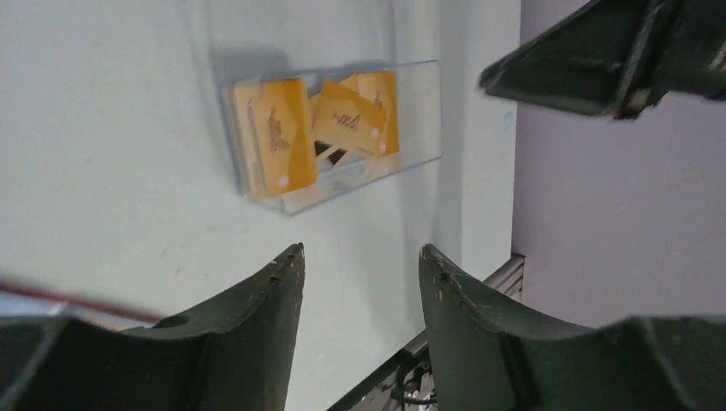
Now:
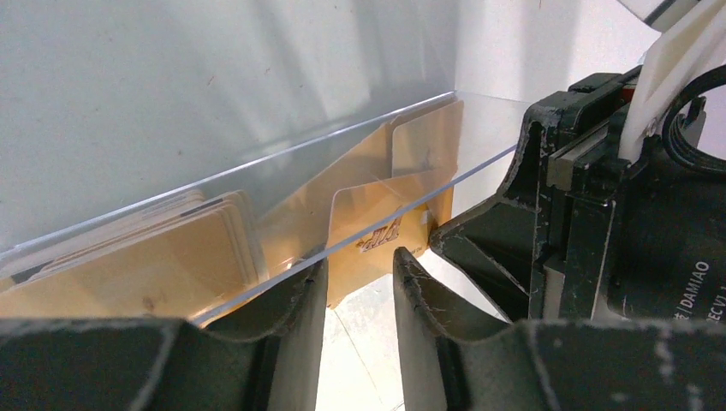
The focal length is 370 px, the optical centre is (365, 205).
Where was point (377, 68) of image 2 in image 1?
[355, 35]
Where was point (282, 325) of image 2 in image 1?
on the gripper
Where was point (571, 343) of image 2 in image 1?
on the gripper
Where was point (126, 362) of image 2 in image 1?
on the gripper
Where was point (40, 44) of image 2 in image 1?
out of view
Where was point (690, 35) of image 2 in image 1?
out of view
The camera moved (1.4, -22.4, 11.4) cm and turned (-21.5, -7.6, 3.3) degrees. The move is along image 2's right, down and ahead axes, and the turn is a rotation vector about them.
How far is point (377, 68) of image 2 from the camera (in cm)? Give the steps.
Same point in image 1: (355, 35)
Lens distortion: small
With the camera's turn undone = (355, 35) rotated by (21.5, 7.6, -3.3) degrees = (392, -182)
Shift in y = -182 - 68 = -250 px
Pixels from centre = -182 - 205 = -387 px
Depth = (focal length × move down - pixels from centre × move ahead) / shift = (370 × (-22.4) - (-387) × 11.4) / (-250) = (-8288 - (-4411.8)) / (-250) = -3876.2 / (-250) = 15.5 cm
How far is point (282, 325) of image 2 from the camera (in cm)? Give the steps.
Same point in image 1: it moves with the camera, so can't triangulate
Estimated depth ≈ 6.9 cm
